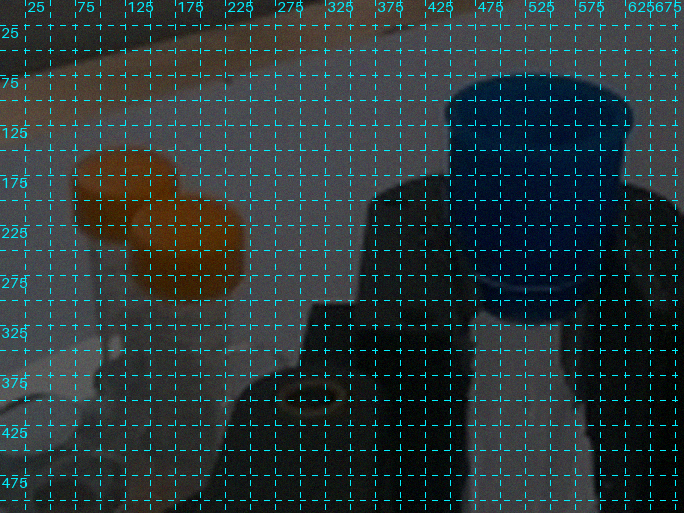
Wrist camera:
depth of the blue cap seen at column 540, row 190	0.087 metres
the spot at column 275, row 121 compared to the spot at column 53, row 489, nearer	The spot at column 53, row 489
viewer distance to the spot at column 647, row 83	0.511 metres
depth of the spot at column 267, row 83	0.500 metres
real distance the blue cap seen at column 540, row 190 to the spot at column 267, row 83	0.426 metres
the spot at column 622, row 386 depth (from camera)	0.086 metres
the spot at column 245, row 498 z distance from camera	0.063 metres
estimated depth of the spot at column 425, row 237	0.095 metres
